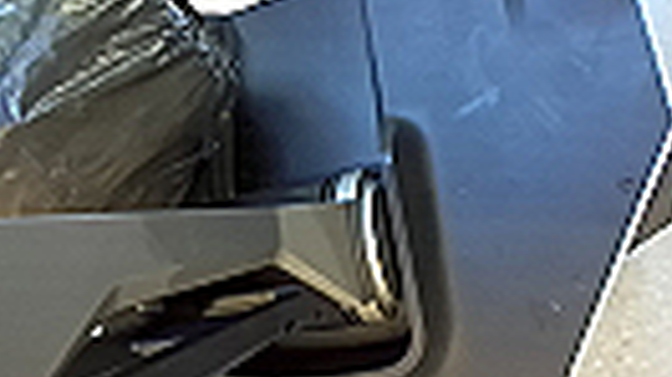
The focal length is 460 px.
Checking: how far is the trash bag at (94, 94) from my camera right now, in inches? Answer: 12.3 in
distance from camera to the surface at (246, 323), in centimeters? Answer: 22.8 cm
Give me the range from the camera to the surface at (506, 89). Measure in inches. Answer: 15.3 in
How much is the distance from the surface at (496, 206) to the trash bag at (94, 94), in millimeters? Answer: 305 mm
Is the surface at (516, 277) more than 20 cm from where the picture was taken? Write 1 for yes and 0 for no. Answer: 1
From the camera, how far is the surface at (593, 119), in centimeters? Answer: 36.0 cm
